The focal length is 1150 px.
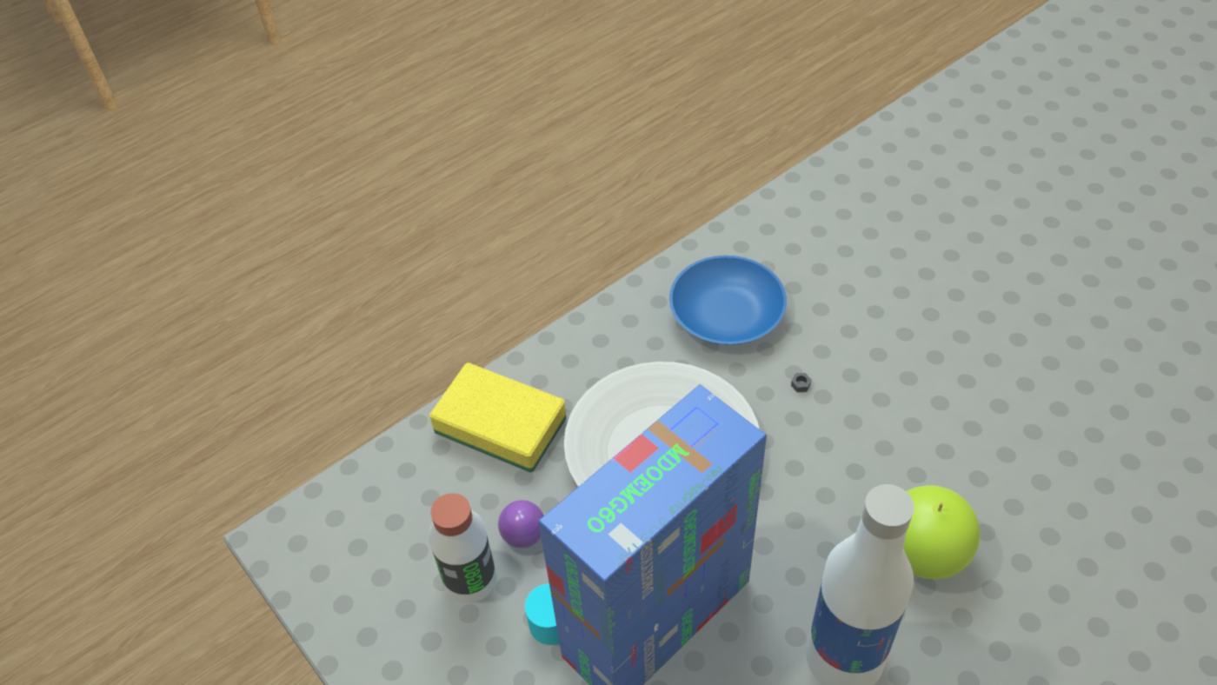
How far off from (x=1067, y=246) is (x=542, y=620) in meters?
0.655

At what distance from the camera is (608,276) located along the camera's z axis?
211.6 cm

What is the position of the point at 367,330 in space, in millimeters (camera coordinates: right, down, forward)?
(-430, -21, 2058)

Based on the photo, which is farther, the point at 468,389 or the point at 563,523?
the point at 468,389

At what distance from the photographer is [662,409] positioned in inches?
41.31

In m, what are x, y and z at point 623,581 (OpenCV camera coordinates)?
(0.010, 0.153, 0.736)

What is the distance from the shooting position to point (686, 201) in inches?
87.79

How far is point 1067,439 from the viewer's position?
101.7 centimetres

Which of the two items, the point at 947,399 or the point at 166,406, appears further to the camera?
the point at 166,406

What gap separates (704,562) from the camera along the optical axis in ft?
2.731

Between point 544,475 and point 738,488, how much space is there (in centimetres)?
26.4

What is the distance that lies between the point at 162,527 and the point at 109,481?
5.50 inches

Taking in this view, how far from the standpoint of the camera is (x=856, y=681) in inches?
33.93

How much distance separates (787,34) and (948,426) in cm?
169.2

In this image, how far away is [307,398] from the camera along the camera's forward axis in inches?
77.52

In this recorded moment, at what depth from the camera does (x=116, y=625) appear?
1.720 meters

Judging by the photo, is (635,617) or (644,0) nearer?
(635,617)
